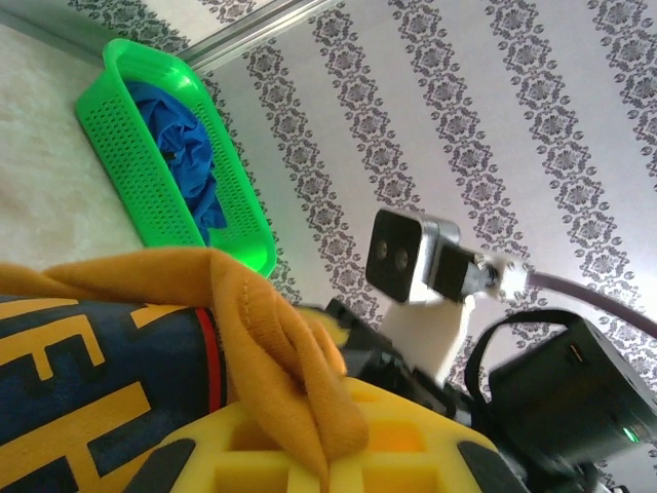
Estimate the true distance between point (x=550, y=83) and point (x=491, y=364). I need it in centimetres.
It's about 47.3 centimetres.
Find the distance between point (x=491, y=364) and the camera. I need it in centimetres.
It's about 70.4 centimetres away.
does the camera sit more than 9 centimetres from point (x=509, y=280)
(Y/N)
Y
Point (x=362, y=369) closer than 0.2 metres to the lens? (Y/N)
Y
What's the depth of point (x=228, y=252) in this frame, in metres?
Approximately 0.739 metres.
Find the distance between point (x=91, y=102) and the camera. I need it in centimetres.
49.4 centimetres.
